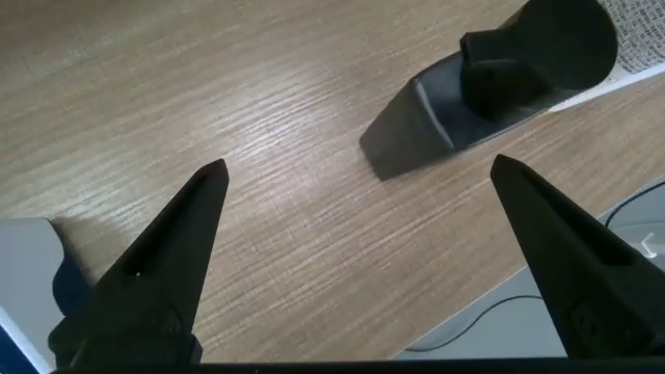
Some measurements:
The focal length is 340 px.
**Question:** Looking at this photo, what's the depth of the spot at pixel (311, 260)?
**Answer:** About 0.214 m.

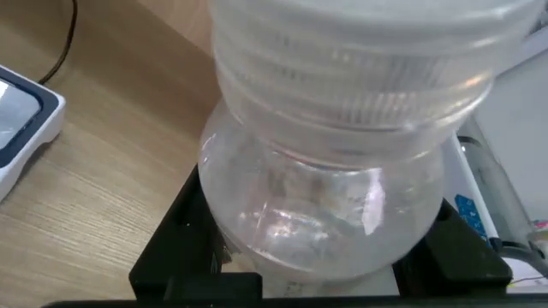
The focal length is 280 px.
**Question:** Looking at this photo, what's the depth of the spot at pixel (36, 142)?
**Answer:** About 0.284 m.

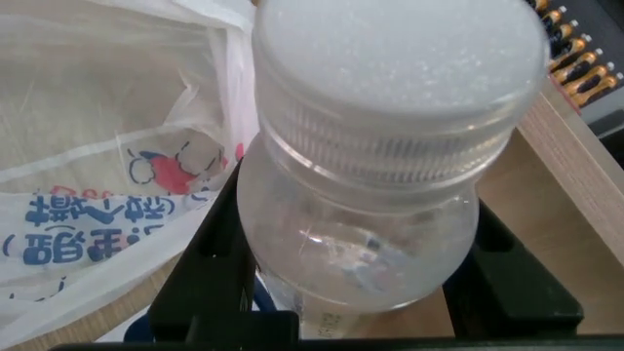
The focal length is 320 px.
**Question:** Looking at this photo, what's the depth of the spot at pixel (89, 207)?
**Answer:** About 0.244 m.

